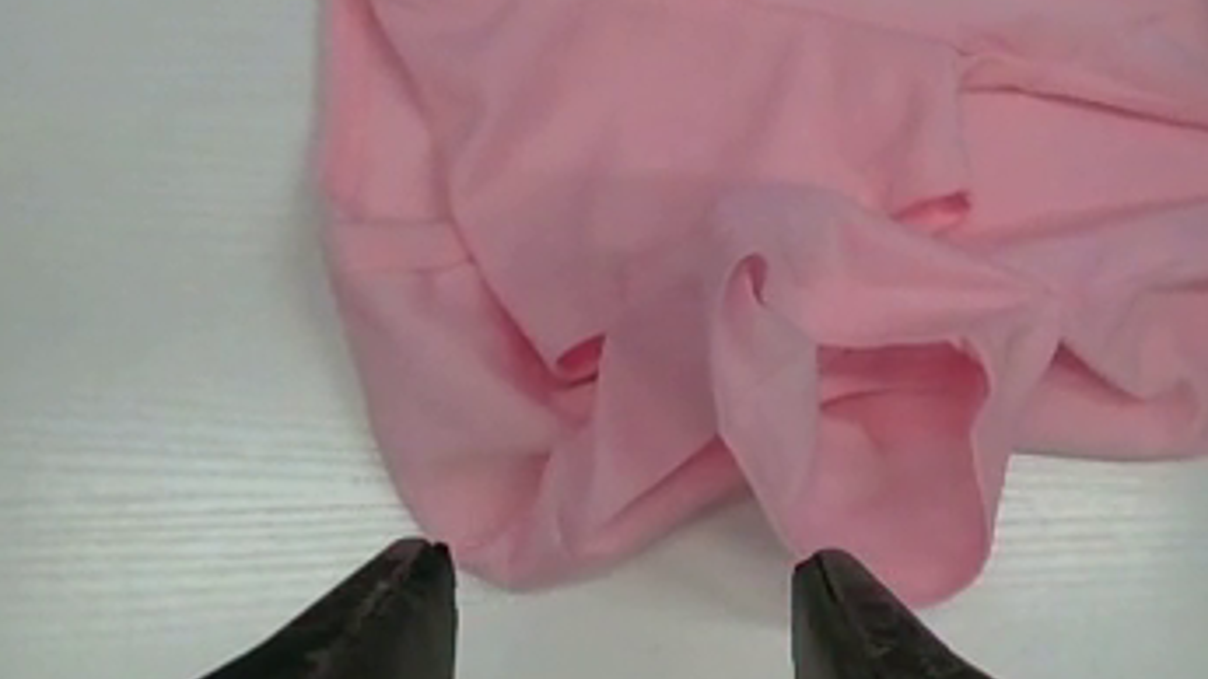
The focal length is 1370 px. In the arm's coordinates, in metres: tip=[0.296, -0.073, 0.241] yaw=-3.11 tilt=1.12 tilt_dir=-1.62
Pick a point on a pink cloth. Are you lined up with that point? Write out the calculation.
Pink cloth: at (852, 103)
Going straight down, the gripper lands at: (510, 660)
Error right in the picture ≈ 0.096 m
Error up in the picture ≈ 0.162 m
Picture right, in the arm's axes = (cos(yaw), sin(yaw)) = (cos(-3.11), sin(-3.11)) = (-1.000, -0.032)
Picture up, in the arm's axes = (-sin(yaw), cos(yaw)) = (0.032, -1.000)
Move = error right * picture right + error up * picture up = 0.096 * (-1.000, -0.032) + 0.162 * (0.032, -1.000) = (-0.091, -0.165) m
Target = tip + move = (0.296, -0.073) + (-0.091, -0.165) = (0.205, -0.238) m
Length of the move = sqrt((-0.091)^2 + (-0.165)^2) = 0.188 m
Lined up (within 0.02 m)? 0.188 >= 0.02, so no
